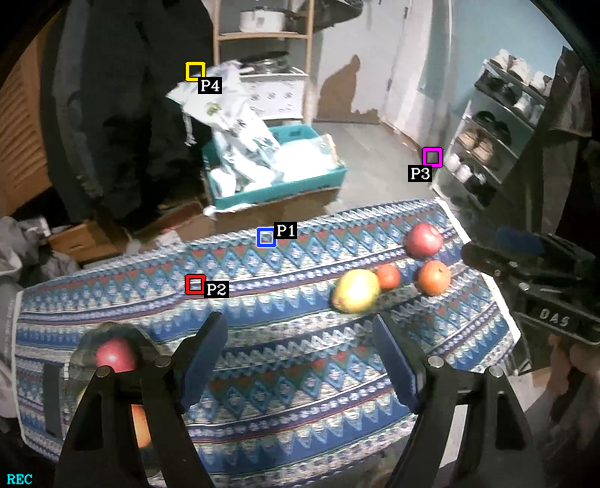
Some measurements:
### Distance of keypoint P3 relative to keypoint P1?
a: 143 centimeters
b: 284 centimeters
a

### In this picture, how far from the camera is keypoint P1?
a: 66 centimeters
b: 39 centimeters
b

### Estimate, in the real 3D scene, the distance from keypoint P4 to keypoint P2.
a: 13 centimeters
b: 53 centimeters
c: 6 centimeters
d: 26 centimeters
b

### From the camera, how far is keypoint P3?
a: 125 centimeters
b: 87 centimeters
a

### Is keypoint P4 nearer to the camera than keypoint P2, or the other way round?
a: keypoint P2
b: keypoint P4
a

